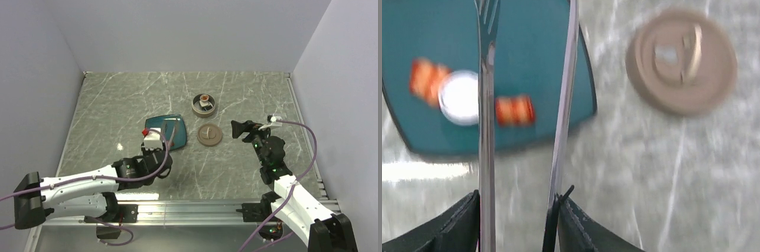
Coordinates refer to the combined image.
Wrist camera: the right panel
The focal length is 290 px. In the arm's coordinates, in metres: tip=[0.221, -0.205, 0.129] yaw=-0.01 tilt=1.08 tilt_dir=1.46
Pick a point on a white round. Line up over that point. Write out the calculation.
White round: pixel (460, 96)
Spot straight below the gripper: (498, 208)
Error right in the picture ≈ -0.037 m
Error up in the picture ≈ 0.090 m
Picture right, in the arm's axes = (cos(yaw), sin(yaw)) = (cos(-0.01), sin(-0.01)) = (1.000, -0.010)
Picture up, in the arm's axes = (-sin(yaw), cos(yaw)) = (0.010, 1.000)
Move = error right × picture right + error up × picture up = -0.037 × (1.000, -0.010) + 0.090 × (0.010, 1.000) = (-0.036, 0.090) m
Target = tip + move = (0.221, -0.205) + (-0.036, 0.090) = (0.185, -0.115) m
Distance to move = √((-0.036)² + 0.090²) = 0.097 m
Lined up to begin with (within 0.02 m)? 0.097 ≥ 0.02, so no
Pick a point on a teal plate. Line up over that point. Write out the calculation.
Teal plate: pixel (531, 51)
Spot straight below the gripper: (498, 208)
Error right in the picture ≈ 0.025 m
Error up in the picture ≈ 0.147 m
Picture right, in the arm's axes = (cos(yaw), sin(yaw)) = (cos(-0.01), sin(-0.01)) = (1.000, -0.010)
Picture up, in the arm's axes = (-sin(yaw), cos(yaw)) = (0.010, 1.000)
Move = error right × picture right + error up × picture up = 0.025 × (1.000, -0.010) + 0.147 × (0.010, 1.000) = (0.026, 0.147) m
Target = tip + move = (0.221, -0.205) + (0.026, 0.147) = (0.247, -0.058) m
Distance to move = √(0.026² + 0.147²) = 0.149 m
Lined up to begin with (within 0.02 m)? 0.149 ≥ 0.02, so no
